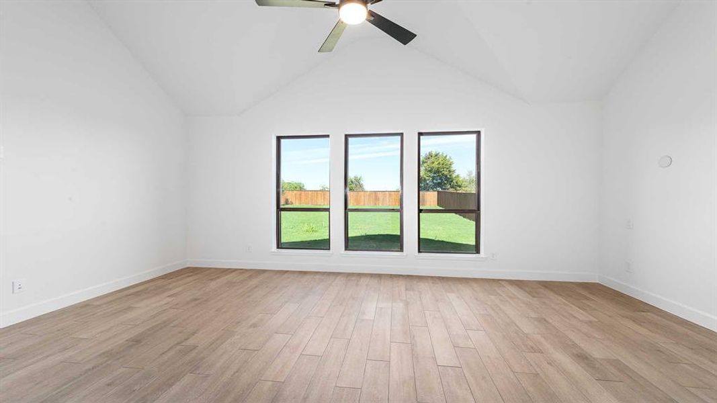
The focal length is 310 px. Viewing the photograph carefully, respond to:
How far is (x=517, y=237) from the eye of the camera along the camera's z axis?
454cm

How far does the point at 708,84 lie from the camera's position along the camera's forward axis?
285 cm

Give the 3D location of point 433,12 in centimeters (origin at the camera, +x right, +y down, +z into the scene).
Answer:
(92, -234, 379)

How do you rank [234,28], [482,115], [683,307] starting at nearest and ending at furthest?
[683,307]
[234,28]
[482,115]

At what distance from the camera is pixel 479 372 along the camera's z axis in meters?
2.10

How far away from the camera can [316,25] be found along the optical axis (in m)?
4.15

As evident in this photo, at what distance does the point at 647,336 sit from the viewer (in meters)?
2.67

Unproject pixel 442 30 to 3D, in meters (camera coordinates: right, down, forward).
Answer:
(1.10, -2.25, 4.02)

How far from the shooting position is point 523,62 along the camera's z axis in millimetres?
3893

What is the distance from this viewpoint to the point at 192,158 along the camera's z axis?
5266mm

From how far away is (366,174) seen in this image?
16.6 ft

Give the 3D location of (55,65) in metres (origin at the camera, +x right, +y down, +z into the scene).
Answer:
(-3.24, -1.45, 3.27)

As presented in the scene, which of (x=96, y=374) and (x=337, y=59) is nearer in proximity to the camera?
(x=96, y=374)

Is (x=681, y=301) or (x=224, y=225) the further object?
(x=224, y=225)

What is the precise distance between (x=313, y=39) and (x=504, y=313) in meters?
4.28

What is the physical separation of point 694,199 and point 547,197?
1550 mm

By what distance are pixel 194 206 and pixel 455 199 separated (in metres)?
4.40

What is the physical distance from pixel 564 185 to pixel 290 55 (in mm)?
4417

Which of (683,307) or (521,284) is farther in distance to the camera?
(521,284)

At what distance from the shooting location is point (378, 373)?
208 cm

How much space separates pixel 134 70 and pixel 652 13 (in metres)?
6.27

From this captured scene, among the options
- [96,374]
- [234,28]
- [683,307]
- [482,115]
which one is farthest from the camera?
[482,115]

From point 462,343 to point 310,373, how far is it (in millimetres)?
1267
